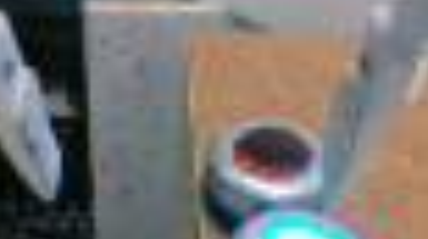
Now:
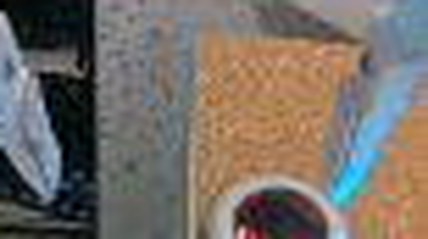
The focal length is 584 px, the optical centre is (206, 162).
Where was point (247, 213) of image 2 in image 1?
[246, 147]
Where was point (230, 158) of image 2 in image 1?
[226, 122]
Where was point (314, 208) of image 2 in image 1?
[298, 140]
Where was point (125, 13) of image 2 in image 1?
[113, 47]
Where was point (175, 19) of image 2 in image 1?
[160, 50]
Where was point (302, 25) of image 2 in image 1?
hidden
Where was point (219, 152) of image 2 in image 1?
[216, 119]
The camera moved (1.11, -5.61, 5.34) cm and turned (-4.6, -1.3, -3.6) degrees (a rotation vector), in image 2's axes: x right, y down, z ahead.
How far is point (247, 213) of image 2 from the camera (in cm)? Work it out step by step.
Match in image 1: (246, 147)
Lens distortion: small
Corrected for the turn = (246, 147) rotated by (4.6, 1.3, 3.6) degrees = (262, 103)
Shift in y = 103 - 213 = -110 px
Pixels from centre = 103 - 162 = -59 px
Depth = (focal length * move down - pixels from centre * move ahead) / shift = (584 * (-5.61) - (-59) * 5.34) / (-110) = (-3276.24 - (-315.06)) / (-110) = -2961.18 / (-110) = 26.9 cm
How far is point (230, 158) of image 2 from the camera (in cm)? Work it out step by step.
Match in image 1: (226, 122)
Lens distortion: small
Corrected for the turn = (226, 122) rotated by (4.6, 1.3, 3.6) degrees = (243, 76)
Shift in y = 76 - 158 = -82 px
Pixels from centre = 76 - 162 = -86 px
Depth = (focal length * move down - pixels from centre * move ahead) / shift = (584 * (-5.61) - (-86) * 5.34) / (-82) = (-3276.24 - (-459.24)) / (-82) = -2817 / (-82) = 34.4 cm
